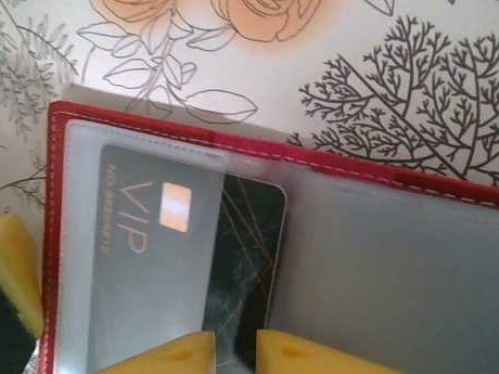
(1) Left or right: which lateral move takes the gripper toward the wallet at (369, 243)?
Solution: right
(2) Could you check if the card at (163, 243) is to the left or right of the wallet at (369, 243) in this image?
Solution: left
